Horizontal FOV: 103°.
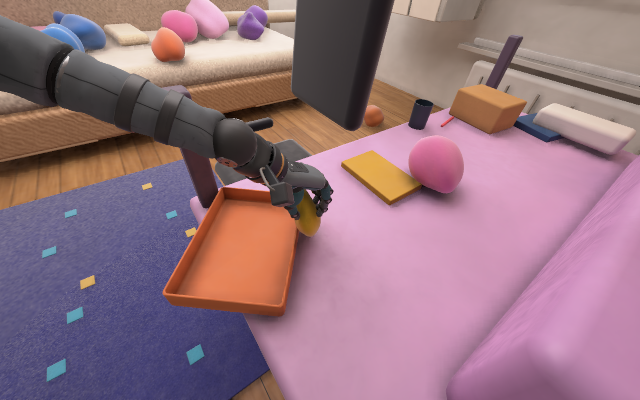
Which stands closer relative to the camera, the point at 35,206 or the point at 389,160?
the point at 389,160

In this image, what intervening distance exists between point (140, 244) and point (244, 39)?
2.398 meters

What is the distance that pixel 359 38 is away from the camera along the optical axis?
827 millimetres

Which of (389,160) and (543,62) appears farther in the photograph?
(543,62)

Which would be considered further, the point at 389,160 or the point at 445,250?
the point at 389,160

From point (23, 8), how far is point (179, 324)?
3.173m

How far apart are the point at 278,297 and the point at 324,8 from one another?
97.7cm

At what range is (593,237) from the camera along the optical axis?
412 mm

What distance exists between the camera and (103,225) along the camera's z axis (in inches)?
61.70

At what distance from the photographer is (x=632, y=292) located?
0.936ft

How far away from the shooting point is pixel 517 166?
0.900 meters

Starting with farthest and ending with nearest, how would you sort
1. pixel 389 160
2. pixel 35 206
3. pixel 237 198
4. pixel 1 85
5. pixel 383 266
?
pixel 35 206
pixel 389 160
pixel 237 198
pixel 383 266
pixel 1 85

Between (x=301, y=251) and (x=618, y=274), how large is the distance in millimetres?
491

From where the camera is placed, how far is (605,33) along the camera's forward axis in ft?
6.508

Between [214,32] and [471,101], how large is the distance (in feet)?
8.722

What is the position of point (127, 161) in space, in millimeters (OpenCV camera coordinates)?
(-1576, -315, 2073)

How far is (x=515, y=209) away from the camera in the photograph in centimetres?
73.4

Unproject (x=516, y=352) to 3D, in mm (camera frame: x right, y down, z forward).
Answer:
(215, 166, 276)

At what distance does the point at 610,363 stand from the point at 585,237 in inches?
13.34

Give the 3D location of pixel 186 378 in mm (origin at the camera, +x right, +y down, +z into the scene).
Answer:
(-544, 728, 1033)

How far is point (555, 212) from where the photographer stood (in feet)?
2.410

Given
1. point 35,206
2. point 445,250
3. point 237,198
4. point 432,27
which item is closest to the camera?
point 445,250

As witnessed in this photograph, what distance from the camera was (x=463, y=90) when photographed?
1097 millimetres
